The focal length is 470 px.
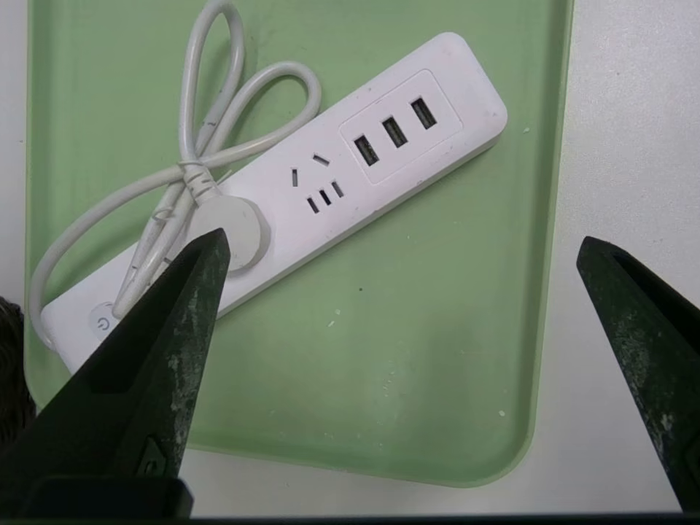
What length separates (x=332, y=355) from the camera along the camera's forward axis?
9.47 inches

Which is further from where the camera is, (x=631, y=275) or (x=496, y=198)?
(x=496, y=198)

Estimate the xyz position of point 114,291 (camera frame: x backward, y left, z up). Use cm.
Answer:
(-22.8, 11.2, -1.4)

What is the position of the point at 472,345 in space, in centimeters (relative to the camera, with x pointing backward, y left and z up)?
(-22.6, -6.0, -4.0)

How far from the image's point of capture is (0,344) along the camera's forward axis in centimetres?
24.9

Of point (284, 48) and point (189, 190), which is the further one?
point (284, 48)

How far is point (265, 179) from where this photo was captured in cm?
21.0

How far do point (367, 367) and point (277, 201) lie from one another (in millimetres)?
94

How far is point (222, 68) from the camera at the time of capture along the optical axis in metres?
0.244

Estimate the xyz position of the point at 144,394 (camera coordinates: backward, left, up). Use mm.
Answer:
(-74, 32, -21)

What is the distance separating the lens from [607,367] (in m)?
0.216

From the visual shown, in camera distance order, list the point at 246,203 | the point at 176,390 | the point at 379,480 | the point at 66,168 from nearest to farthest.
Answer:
1. the point at 176,390
2. the point at 246,203
3. the point at 379,480
4. the point at 66,168

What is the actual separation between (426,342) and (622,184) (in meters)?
0.117

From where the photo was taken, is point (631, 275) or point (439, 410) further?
point (439, 410)

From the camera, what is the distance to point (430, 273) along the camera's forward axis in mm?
229

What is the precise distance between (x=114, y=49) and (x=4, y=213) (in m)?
0.115

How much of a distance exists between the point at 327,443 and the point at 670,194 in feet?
0.674

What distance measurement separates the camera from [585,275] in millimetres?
117

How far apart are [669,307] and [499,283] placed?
132mm

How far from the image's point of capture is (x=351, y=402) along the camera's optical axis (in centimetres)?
24.0

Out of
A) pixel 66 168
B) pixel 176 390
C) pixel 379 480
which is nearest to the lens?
pixel 176 390

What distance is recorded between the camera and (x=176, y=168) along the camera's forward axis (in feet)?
0.689

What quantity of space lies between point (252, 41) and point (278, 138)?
65mm
